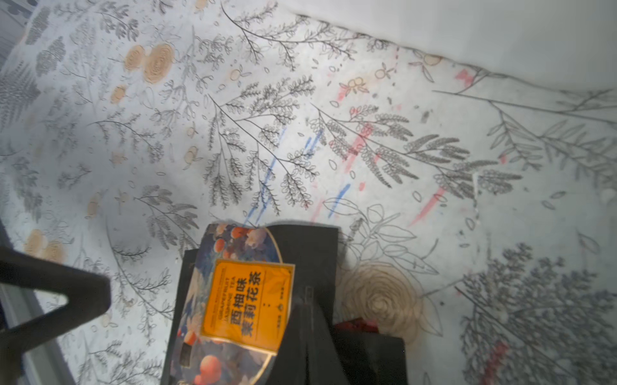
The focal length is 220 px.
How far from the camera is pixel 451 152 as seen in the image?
0.357 ft

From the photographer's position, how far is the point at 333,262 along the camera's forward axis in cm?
11.1

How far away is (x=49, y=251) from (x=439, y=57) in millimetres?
355

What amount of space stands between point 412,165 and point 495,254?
2.03 inches

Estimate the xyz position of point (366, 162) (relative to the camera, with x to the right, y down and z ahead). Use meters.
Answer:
(0.034, -0.016, 0.122)

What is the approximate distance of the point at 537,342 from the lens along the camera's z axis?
0.283 ft

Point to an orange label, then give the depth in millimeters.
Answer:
(246, 300), 112 millimeters

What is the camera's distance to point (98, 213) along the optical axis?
194 millimetres

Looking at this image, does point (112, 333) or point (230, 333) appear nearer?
point (230, 333)

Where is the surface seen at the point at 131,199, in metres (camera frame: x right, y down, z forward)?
(-0.147, 0.006, 0.182)

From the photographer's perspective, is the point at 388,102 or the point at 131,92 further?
the point at 131,92

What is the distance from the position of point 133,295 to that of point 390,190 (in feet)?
0.639

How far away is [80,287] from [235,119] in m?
0.121

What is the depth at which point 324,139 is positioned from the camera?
13.3 cm

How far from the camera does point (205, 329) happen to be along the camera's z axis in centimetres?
11.5

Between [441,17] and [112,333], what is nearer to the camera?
[441,17]

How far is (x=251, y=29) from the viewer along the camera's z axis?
0.565ft

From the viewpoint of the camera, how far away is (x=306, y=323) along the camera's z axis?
0.080 metres
